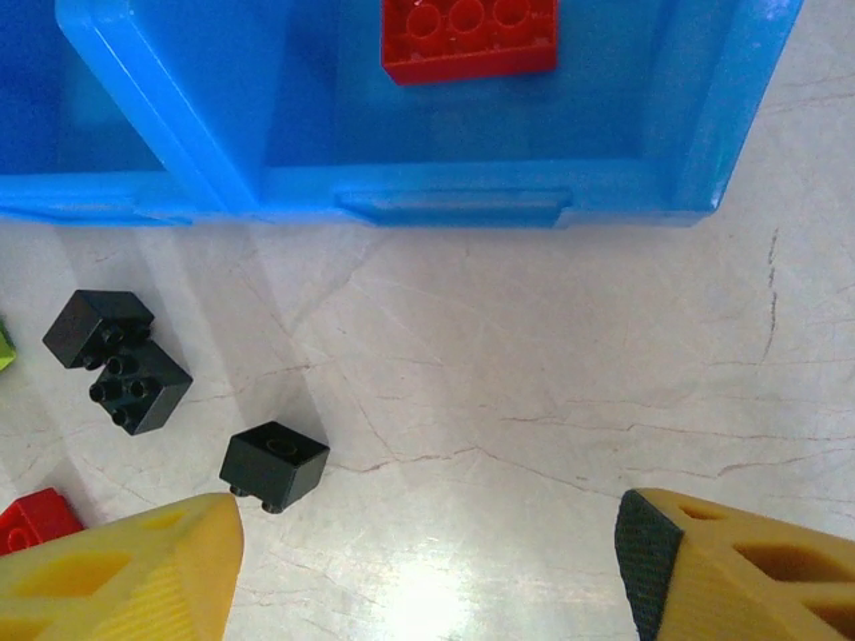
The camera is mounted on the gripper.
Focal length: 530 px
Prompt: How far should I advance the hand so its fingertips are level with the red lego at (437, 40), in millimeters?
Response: 150 millimetres

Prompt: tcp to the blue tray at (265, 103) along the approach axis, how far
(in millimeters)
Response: 123 millimetres

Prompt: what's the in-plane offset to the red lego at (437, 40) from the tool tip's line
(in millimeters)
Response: 4 millimetres right, 81 millimetres up

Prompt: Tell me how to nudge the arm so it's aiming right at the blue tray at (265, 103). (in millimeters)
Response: 55 millimetres left, 61 millimetres up

